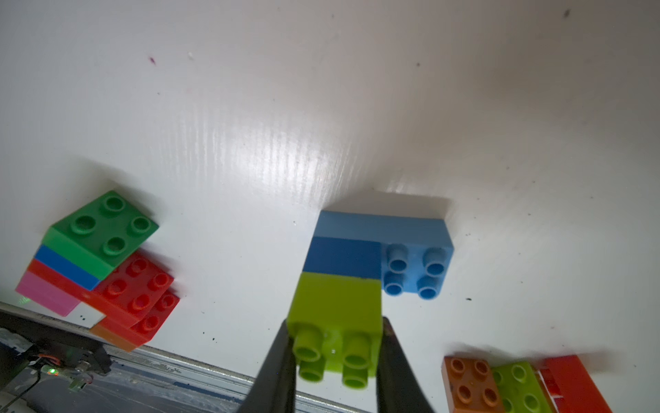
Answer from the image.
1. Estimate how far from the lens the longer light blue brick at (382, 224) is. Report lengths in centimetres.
around 11.3 centimetres
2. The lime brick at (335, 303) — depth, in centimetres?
around 8.0 centimetres
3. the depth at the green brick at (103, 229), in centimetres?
around 12.2 centimetres
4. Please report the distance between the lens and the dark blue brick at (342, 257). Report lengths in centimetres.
around 9.6 centimetres
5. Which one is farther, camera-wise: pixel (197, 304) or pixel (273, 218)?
pixel (197, 304)
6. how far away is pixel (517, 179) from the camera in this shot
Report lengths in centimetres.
around 10.1 centimetres
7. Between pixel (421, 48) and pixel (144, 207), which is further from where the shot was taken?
pixel (144, 207)
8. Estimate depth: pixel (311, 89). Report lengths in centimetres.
around 9.1 centimetres
